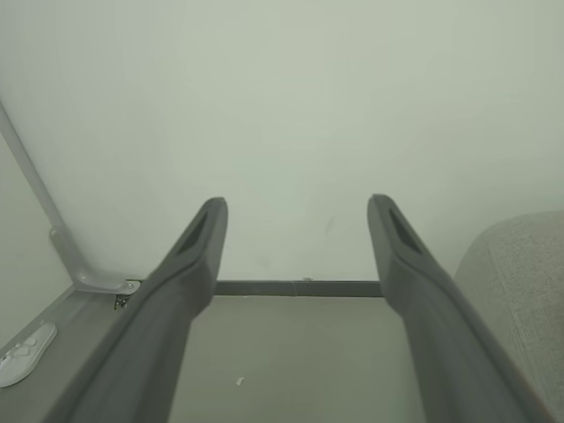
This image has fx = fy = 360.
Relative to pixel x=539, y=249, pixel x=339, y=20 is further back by 17.5 centimetres.
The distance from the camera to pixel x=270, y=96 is 63.6 centimetres.
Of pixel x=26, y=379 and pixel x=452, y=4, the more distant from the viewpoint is pixel x=26, y=379.
